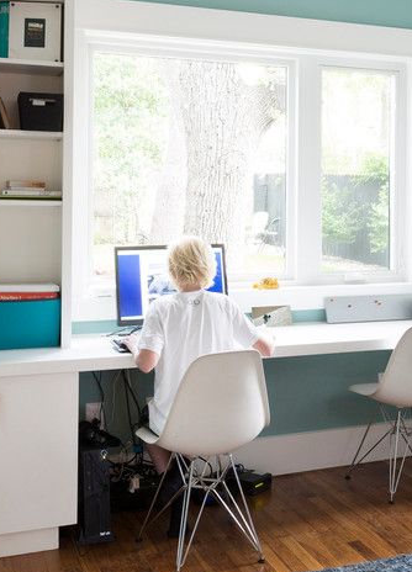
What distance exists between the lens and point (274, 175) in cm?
416

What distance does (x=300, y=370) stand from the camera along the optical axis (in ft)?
13.6

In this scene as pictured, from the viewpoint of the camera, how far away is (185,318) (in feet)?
10.5

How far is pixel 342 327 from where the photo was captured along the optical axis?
4.03 metres

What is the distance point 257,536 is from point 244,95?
6.71 ft

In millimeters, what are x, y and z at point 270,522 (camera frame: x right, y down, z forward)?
(279, 982, 3589)

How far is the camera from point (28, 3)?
333 cm

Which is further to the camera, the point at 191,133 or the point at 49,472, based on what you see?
the point at 191,133

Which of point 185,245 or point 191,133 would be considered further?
point 191,133

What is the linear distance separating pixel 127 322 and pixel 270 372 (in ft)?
2.73

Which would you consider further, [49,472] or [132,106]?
[132,106]

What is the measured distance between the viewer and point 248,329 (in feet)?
10.8

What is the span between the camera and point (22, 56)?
11.0 feet

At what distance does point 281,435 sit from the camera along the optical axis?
13.6 feet

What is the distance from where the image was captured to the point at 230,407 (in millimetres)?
3054

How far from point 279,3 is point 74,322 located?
1816 mm

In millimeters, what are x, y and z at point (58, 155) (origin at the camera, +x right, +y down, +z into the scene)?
(-631, -564, 3590)

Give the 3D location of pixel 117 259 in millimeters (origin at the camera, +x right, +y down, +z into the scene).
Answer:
(-379, -121, 3649)

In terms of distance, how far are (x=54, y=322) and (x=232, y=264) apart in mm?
1029

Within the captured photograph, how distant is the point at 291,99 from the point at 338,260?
2.88ft

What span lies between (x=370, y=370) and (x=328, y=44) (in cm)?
169
